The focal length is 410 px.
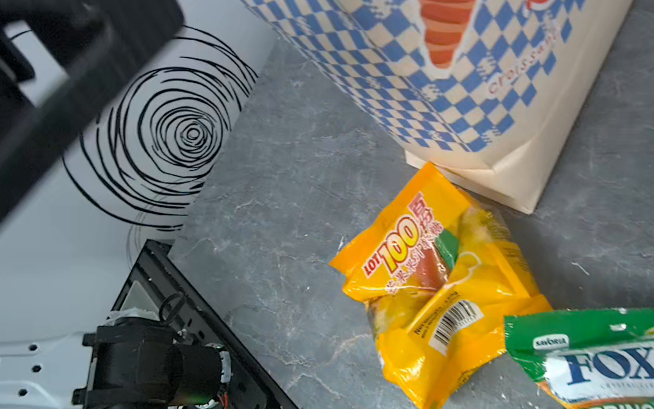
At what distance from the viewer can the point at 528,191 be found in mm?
314

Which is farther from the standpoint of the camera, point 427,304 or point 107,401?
point 107,401

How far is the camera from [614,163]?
29.7 centimetres

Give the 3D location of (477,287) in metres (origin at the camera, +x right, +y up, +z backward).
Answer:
(0.106, -0.055, -0.270)

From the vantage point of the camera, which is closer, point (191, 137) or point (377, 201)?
point (377, 201)

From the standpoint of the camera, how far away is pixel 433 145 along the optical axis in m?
0.310

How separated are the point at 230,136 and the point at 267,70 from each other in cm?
11.5

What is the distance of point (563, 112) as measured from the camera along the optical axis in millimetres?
288

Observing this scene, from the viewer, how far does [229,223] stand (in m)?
0.632

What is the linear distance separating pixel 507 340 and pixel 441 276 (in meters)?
0.069

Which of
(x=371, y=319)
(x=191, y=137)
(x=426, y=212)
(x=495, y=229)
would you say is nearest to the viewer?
(x=495, y=229)

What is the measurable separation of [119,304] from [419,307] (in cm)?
61.9

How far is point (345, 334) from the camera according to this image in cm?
43.1

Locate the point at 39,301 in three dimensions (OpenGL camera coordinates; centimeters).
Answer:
(-42.0, -13.8, -71.4)

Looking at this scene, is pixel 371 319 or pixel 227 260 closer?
pixel 371 319

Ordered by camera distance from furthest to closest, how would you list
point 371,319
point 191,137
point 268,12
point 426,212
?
point 191,137, point 371,319, point 426,212, point 268,12

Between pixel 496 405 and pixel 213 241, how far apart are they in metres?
0.459

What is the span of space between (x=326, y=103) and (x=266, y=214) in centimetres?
16.2

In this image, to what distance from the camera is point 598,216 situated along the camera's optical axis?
0.966ft

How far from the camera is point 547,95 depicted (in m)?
0.266

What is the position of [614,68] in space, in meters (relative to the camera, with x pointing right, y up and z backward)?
(0.252, 0.113, -0.320)

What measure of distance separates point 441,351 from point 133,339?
0.307 meters

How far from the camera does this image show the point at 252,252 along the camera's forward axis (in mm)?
577
